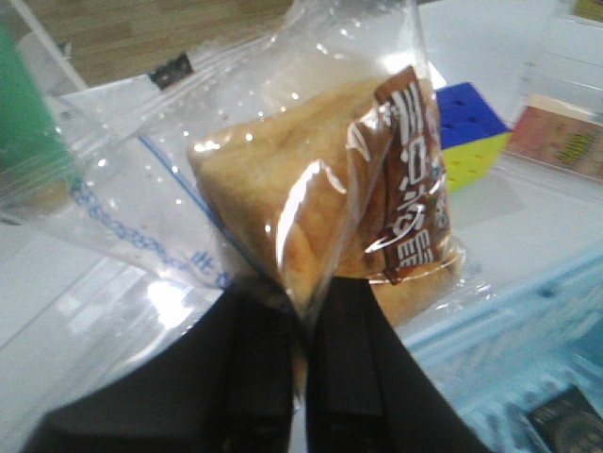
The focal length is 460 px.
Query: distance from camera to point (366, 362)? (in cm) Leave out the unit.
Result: 8.2
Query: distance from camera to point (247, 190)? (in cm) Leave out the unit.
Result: 9.9
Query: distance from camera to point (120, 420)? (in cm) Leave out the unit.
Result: 6.3
